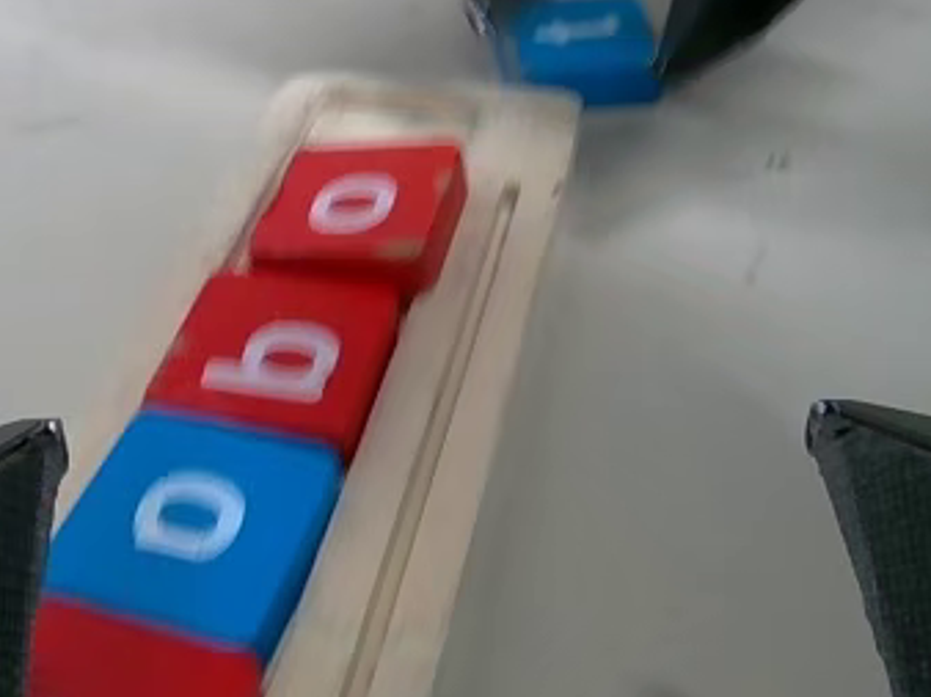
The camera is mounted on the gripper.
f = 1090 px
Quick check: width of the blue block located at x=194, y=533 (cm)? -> 3.2 cm
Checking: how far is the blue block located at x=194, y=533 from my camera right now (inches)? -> 5.4 in
